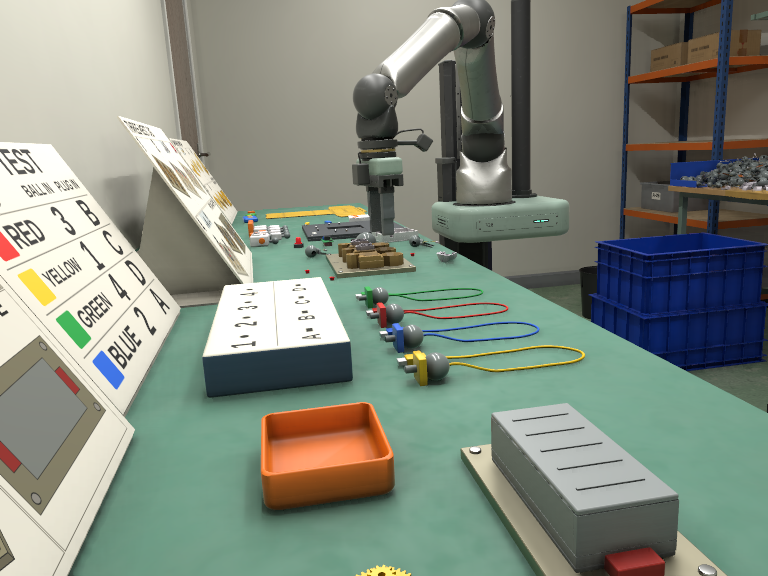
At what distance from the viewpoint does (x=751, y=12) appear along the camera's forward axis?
11.570 ft

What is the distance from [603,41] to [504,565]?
14.296 ft

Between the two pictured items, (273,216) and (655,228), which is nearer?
(273,216)

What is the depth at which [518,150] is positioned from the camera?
5.661 feet

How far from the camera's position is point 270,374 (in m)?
0.55

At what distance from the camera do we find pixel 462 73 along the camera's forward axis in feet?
4.49

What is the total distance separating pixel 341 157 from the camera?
3898 mm

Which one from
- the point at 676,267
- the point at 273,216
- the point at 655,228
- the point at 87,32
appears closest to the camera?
the point at 87,32

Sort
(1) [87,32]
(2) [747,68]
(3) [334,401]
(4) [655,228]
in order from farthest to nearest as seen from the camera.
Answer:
(4) [655,228]
(2) [747,68]
(1) [87,32]
(3) [334,401]

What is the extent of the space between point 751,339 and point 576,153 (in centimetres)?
187.8

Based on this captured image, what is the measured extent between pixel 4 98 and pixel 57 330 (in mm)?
522

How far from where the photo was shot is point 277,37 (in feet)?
12.09

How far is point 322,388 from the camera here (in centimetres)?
55.3

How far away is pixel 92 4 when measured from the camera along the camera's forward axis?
1.35 metres

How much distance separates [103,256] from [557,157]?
12.674ft

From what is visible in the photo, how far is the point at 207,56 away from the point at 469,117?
8.691 ft

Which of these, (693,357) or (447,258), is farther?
(693,357)

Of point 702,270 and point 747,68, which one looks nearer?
point 702,270

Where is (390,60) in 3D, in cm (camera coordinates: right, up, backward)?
(1.1, 39.3, -107.2)

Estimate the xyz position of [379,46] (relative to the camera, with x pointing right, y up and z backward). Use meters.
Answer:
(-0.028, 1.482, -3.802)

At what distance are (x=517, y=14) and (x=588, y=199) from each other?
2824 mm

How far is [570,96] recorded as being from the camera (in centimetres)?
409.1

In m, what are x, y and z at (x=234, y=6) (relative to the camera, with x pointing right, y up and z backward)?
(-0.870, 1.638, -3.606)
